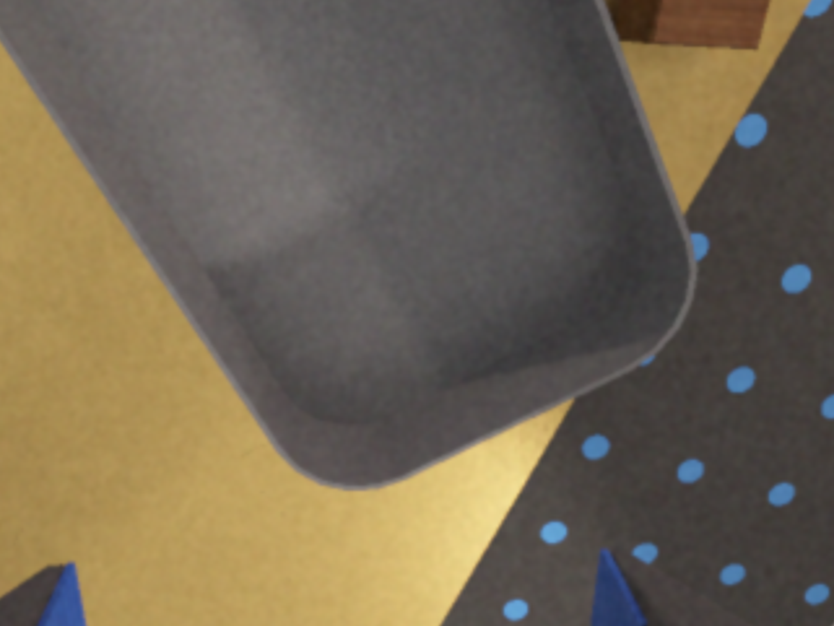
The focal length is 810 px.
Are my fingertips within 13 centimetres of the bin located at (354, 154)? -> nope
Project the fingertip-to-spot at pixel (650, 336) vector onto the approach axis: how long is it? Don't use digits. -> twenty-three centimetres
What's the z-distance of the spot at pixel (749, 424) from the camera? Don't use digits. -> forty-five centimetres
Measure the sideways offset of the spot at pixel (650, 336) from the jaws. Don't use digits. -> fourteen centimetres right
